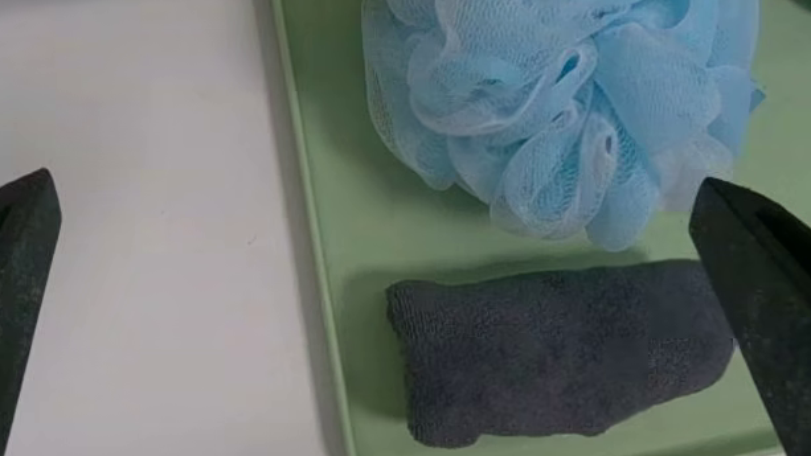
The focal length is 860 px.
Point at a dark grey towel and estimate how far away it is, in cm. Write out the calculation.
Position in the image: (548, 352)
Opposite edges: (556, 272), (569, 433)
Size in the image = √((569 − 556)² + (433 − 272)²) = 162 px
Physical size ≈ 5.7 cm
Distance = focal length × physical size / size in the image = 860 × 5.7 / 162 = 30.3 cm
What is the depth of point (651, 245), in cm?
35.3
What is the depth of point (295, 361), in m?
0.332
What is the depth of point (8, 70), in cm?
33.2
